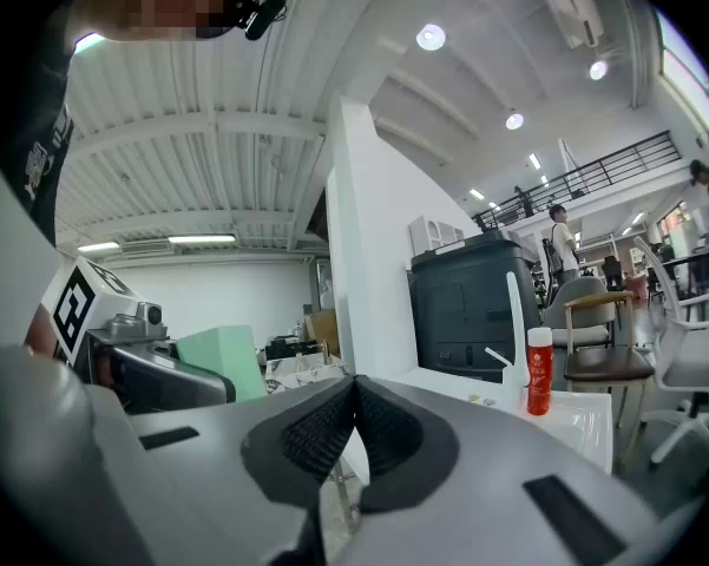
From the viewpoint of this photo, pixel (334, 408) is 7.9 cm away.
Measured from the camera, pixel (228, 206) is 228.9 cm away.
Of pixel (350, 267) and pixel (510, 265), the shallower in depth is pixel (510, 265).
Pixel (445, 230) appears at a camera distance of 231.3 cm.
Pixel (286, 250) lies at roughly 386.7 cm from the camera.
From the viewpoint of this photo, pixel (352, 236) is 84.0 cm away.
